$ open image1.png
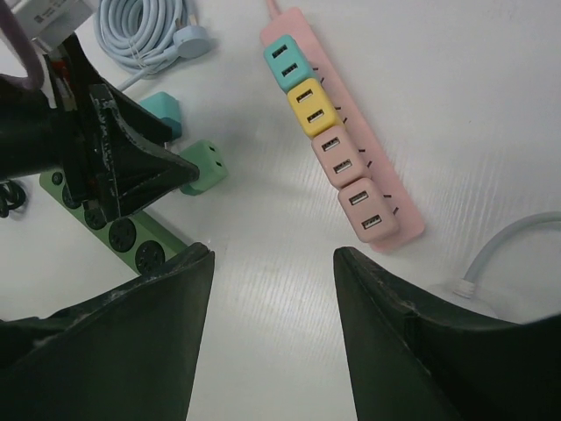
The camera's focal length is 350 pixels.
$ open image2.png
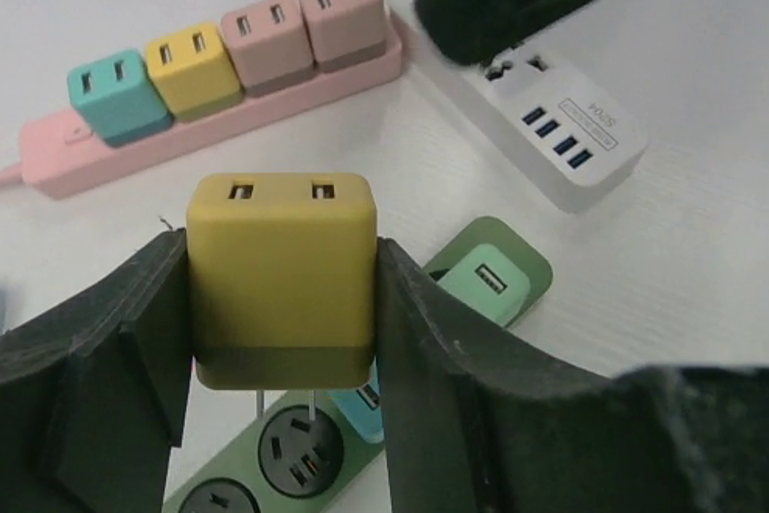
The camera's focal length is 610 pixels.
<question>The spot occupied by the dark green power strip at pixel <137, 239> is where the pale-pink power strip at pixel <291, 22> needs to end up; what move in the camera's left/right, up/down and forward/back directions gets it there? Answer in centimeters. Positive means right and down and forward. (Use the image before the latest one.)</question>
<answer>[-15.6, 19.8, 4.5]</answer>
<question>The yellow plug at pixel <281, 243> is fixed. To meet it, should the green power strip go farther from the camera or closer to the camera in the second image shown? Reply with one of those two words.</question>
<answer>closer</answer>
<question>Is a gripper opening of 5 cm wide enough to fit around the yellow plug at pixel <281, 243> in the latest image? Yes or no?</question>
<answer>yes</answer>
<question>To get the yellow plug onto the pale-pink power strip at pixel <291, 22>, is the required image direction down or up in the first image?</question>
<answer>up</answer>
